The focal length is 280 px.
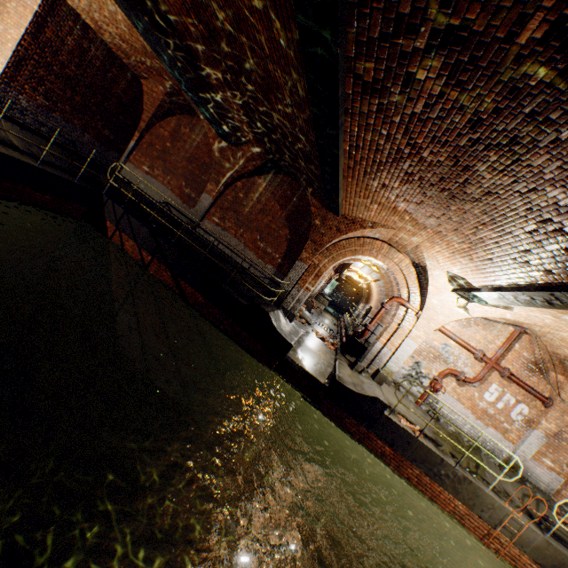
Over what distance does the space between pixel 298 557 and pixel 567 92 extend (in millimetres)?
11354

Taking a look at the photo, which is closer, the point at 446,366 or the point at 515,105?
the point at 515,105

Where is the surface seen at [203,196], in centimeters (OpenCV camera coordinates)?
(-343, -373, 1212)

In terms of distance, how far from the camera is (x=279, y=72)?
493cm

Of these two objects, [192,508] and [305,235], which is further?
[305,235]

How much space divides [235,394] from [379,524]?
5806 millimetres

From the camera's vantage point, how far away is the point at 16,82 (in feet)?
28.2

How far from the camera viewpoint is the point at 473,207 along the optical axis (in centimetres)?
504

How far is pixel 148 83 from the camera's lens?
11.4 m

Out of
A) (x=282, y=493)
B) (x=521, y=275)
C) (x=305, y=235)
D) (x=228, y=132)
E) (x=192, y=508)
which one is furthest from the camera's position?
(x=305, y=235)

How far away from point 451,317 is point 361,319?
1404cm

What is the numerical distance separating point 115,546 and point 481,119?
10.3 m

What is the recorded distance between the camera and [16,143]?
28.2ft

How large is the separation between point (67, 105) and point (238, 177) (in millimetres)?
6314

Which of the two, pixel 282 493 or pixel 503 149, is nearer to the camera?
pixel 503 149

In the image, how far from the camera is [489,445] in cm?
1002

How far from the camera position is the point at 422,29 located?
2.65m

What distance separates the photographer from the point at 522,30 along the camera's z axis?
2293mm

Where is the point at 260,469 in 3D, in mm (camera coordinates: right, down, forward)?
(-785, 6209, 9484)

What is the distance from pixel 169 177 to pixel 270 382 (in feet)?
32.2

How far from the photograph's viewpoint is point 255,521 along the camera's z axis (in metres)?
8.38

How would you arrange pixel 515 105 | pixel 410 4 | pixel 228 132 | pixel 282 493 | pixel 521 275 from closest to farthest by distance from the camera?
pixel 410 4 → pixel 515 105 → pixel 521 275 → pixel 282 493 → pixel 228 132

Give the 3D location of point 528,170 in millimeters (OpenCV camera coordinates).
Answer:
(3057, -1415, 3551)
